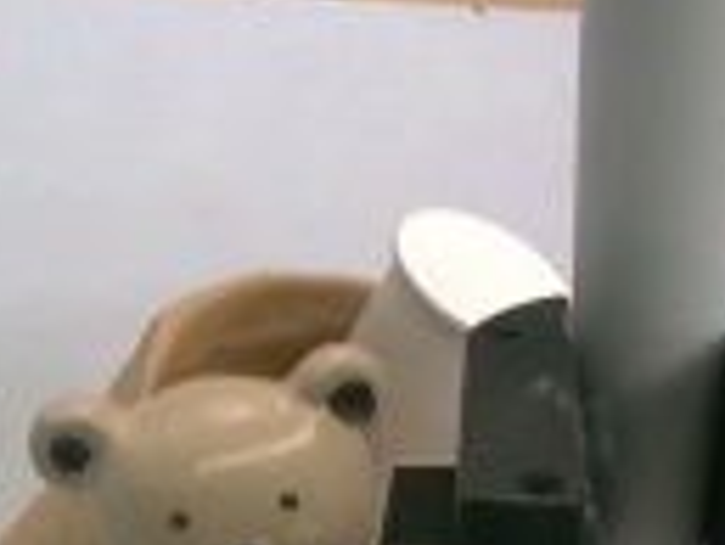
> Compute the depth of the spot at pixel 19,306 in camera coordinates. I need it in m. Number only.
0.255
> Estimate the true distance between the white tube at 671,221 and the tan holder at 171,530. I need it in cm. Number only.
5.8
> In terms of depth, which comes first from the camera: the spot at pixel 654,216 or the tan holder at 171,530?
spot at pixel 654,216
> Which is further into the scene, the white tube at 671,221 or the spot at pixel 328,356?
spot at pixel 328,356
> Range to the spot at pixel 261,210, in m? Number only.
0.304
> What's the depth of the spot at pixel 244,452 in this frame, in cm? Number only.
12.1
